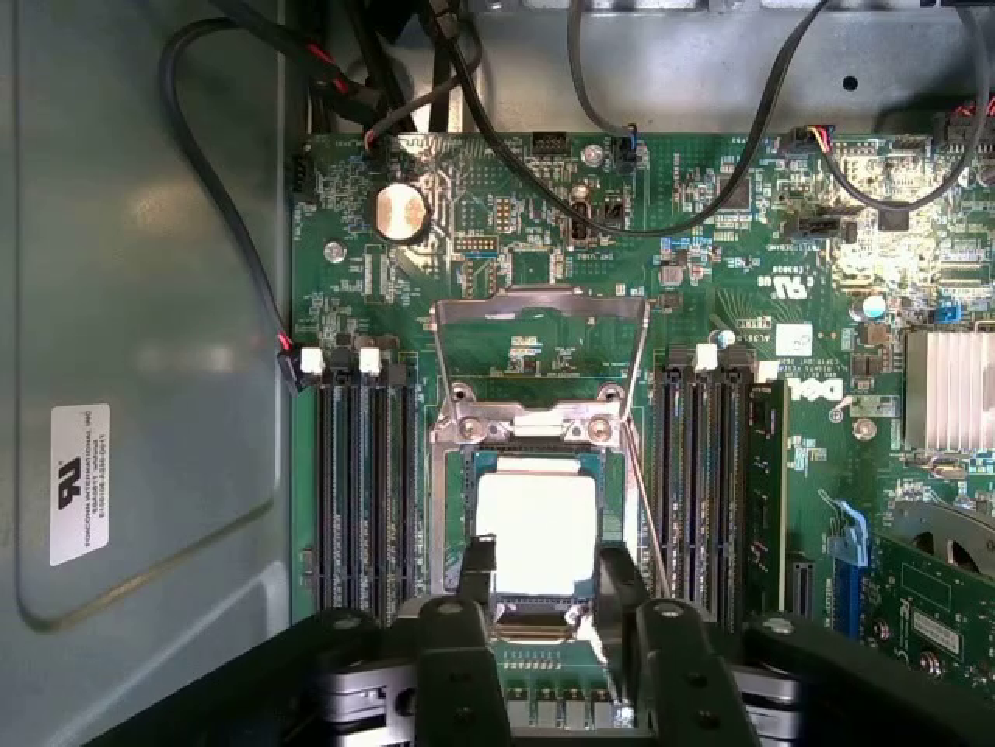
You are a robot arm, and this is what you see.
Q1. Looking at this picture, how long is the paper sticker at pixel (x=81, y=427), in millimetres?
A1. Roughly 30 mm at its longest.

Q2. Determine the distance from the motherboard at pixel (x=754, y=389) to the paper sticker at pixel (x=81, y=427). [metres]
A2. About 0.197 m.

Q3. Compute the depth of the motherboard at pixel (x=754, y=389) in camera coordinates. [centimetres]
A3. Maybe 21.4 cm.

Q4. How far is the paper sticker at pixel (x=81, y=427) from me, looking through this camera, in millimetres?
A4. Roughly 121 mm from the viewpoint.

